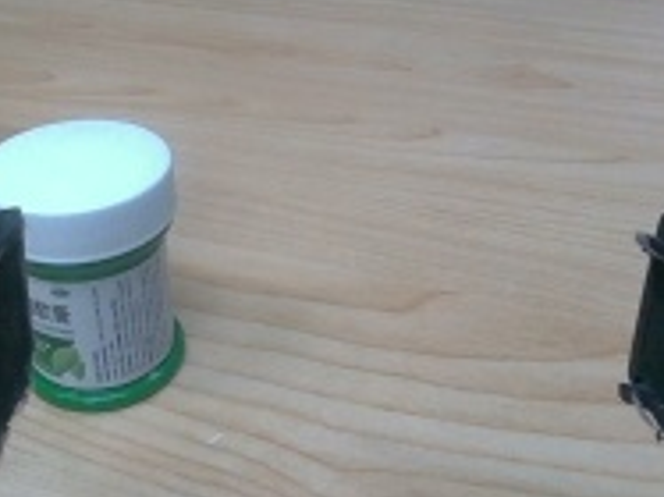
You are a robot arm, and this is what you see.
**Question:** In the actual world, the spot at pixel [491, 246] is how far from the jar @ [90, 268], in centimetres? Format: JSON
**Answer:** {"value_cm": 12.6}

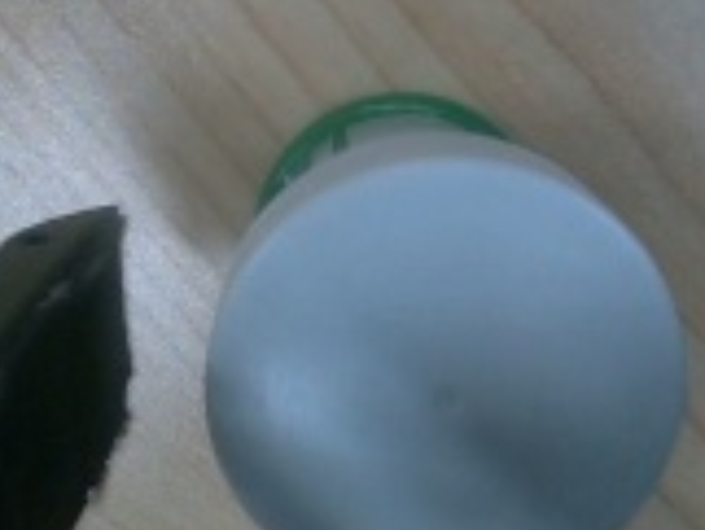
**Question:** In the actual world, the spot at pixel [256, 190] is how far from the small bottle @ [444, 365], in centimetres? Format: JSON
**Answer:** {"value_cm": 5.7}

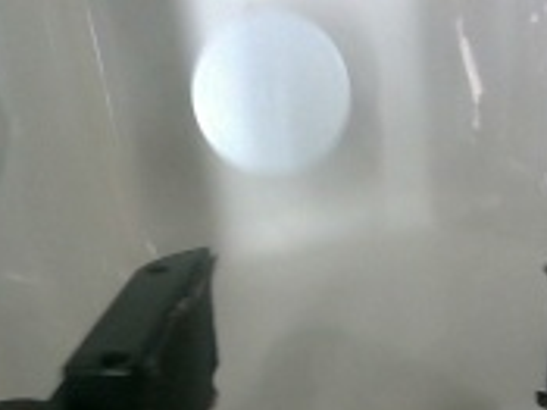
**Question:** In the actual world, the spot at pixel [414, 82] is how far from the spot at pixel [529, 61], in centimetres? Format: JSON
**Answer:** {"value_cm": 4.1}

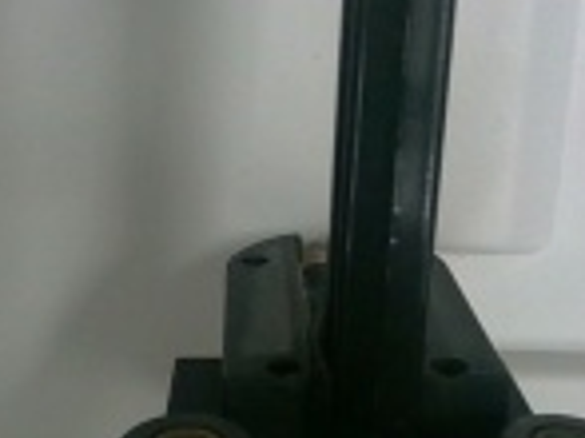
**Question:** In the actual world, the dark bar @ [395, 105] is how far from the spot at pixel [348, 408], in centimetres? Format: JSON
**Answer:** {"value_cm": 2.8}

